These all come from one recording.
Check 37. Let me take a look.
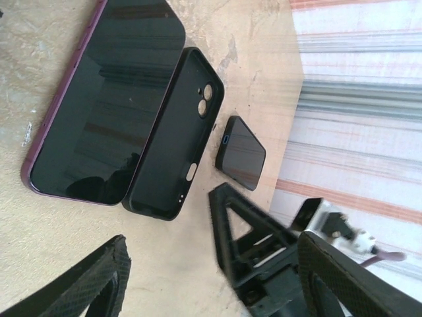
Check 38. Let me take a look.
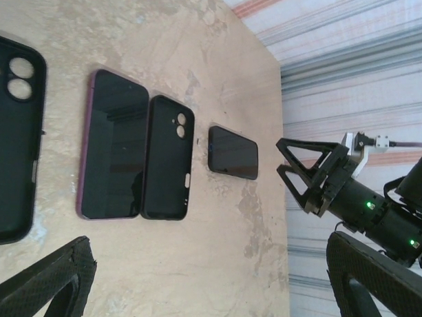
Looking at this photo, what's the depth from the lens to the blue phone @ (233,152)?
Close to 46 centimeters.
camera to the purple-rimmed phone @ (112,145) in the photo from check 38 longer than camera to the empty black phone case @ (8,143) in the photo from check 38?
yes
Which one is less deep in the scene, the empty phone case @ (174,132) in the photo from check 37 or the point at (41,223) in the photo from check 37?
Should be the point at (41,223) in the photo from check 37.
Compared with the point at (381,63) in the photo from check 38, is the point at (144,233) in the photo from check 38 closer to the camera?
yes
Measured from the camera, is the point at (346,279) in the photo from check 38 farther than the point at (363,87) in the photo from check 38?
no
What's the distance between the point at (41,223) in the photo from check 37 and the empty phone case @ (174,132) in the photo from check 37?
Around 12 centimeters.
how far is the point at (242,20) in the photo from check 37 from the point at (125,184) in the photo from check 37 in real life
My estimate is 24 centimeters.
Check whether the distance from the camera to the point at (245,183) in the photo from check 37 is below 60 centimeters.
yes
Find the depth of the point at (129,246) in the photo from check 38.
About 28 centimeters.
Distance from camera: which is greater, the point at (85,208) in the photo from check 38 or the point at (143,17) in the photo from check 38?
I think the point at (143,17) in the photo from check 38.
